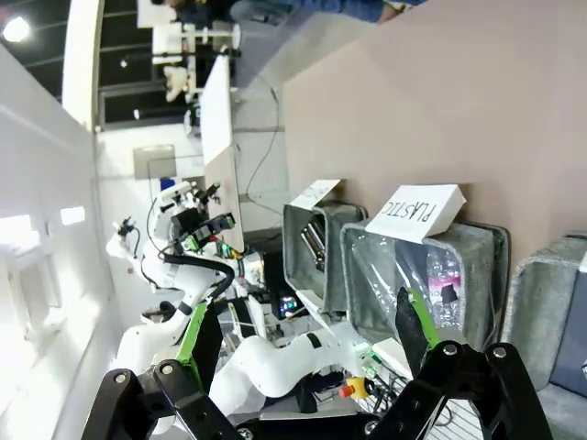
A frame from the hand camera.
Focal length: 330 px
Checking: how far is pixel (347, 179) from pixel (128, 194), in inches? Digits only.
213.7
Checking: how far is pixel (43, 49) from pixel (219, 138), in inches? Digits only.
163.7
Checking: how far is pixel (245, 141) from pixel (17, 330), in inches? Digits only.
101.8
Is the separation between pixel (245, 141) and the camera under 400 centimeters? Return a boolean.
True
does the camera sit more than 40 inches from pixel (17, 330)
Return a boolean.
True
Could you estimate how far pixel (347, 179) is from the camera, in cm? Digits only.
73.3
